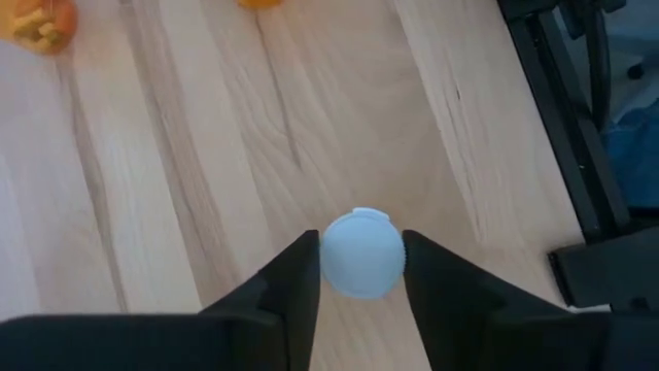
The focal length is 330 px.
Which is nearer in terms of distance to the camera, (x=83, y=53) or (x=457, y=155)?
(x=457, y=155)

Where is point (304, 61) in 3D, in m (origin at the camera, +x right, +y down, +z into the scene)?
(-0.014, -0.065, 0.170)

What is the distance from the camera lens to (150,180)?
7.07 inches

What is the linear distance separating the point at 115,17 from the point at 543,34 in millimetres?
224

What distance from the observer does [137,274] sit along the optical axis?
17.9 centimetres

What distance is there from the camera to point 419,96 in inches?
6.34

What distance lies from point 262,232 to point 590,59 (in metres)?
0.164

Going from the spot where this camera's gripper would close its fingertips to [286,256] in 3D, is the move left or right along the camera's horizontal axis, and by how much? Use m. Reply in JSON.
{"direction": "left", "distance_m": 0.022}

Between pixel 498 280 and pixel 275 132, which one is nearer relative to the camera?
pixel 498 280

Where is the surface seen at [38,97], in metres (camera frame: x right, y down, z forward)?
(-0.171, -0.053, 0.192)

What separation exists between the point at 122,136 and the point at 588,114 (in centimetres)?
23.6

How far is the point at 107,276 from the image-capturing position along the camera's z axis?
18.1cm

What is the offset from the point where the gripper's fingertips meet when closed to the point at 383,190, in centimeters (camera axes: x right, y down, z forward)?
(1.5, -1.8, 5.2)

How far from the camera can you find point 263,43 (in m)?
0.173

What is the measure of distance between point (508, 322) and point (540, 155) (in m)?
0.126

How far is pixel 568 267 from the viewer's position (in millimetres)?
143

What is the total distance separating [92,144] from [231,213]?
0.092 m

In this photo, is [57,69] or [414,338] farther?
[57,69]

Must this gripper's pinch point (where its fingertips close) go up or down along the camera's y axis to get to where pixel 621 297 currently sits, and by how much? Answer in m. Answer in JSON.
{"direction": "down", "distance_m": 0.027}

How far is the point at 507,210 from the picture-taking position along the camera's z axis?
6.05 inches

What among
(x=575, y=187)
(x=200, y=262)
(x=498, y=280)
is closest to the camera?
(x=498, y=280)

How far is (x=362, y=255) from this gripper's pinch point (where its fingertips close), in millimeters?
7

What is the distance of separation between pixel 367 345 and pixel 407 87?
12.7 cm

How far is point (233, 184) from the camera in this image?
0.173 metres

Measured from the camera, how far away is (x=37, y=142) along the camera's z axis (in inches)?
7.52

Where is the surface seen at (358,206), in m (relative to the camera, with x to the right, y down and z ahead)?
(0.013, 0.009, 0.163)

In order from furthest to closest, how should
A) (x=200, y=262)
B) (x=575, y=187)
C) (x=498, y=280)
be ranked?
(x=200, y=262) → (x=575, y=187) → (x=498, y=280)
